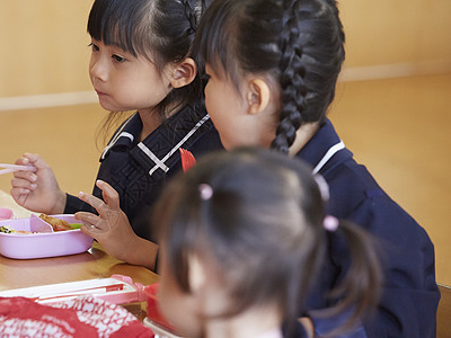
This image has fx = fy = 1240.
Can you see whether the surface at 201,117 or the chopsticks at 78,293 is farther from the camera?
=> Looks like the surface at 201,117.
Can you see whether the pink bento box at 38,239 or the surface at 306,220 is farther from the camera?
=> Looks like the pink bento box at 38,239.
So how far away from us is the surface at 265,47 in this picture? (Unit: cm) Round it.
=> It's 154 centimeters away.
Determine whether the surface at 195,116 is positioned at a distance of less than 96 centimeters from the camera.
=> No
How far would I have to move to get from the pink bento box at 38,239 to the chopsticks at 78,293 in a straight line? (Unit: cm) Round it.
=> I'd say 16 centimeters.
